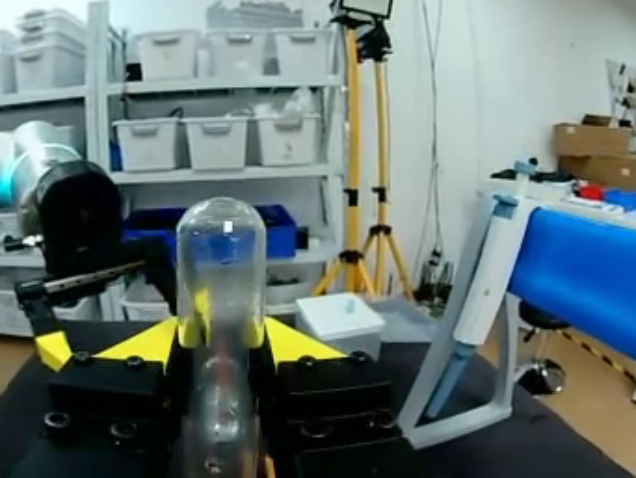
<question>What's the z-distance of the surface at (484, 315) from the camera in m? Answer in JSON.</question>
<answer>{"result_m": 0.29}</answer>
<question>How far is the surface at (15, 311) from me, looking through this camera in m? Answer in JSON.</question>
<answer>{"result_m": 1.59}</answer>
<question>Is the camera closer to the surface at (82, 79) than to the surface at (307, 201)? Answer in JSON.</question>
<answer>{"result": true}</answer>
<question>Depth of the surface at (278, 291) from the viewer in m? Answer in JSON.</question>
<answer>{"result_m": 2.11}</answer>
